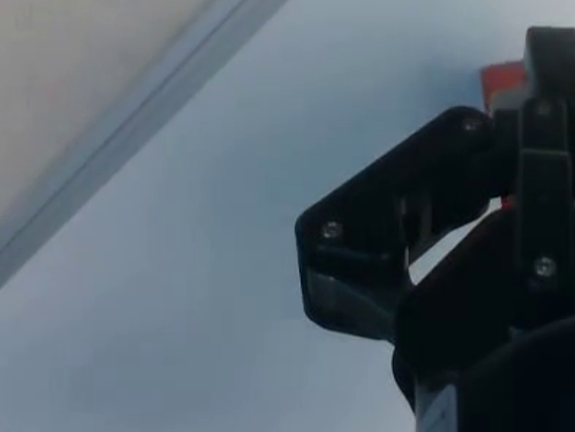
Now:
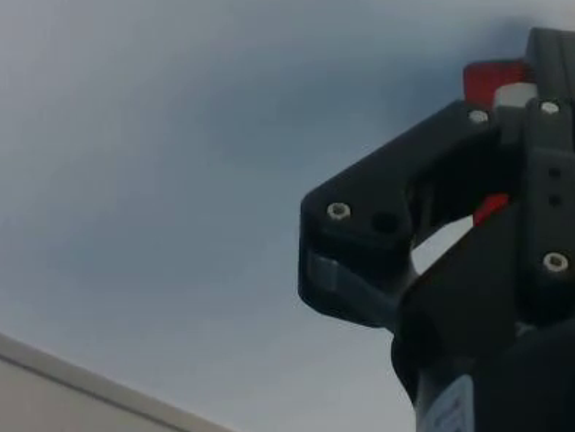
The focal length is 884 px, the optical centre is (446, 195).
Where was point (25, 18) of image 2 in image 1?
[203, 214]
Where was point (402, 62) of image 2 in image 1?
hidden
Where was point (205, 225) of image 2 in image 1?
[301, 388]
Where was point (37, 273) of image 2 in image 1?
[155, 428]
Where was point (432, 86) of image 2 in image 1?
hidden
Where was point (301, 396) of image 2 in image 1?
out of view
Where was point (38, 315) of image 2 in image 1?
out of view
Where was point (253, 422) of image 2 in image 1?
out of view
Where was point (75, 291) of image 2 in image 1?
out of view
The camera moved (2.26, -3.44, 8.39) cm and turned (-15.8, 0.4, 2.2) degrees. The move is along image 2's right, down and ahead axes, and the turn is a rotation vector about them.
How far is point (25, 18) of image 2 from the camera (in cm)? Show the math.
Match in image 1: (203, 214)
Lens distortion: small
Corrected for the turn = (203, 214) rotated by (15.8, -0.4, -2.2) degrees = (185, -25)
Shift in x = 185 - 25 = 160 px
Pixels from centre = 185 - 446 = -261 px
Depth = (focal length · move right - pixels from centre · move ahead) / shift = (884 · 2.26 - (-261) · 8.39) / 160 = (1997.84 - (-2189.79)) / 160 = 4187.63 / 160 = 26.2 cm
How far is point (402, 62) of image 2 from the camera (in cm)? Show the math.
Match in image 1: hidden, so can't triangulate
Depth by eye ≈ 28.0 cm
